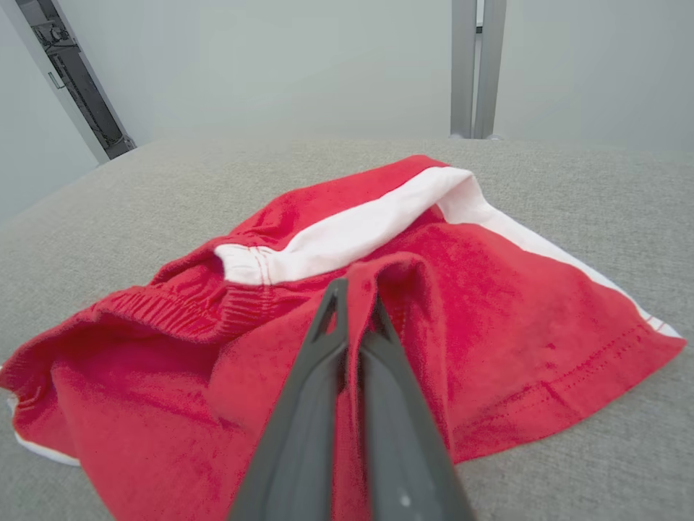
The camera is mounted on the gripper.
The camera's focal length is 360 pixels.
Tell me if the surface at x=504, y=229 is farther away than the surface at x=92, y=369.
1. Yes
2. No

1

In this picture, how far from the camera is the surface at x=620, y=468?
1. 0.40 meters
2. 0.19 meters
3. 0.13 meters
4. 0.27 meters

3

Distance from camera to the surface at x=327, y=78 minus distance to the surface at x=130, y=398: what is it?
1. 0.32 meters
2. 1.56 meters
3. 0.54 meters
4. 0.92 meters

3

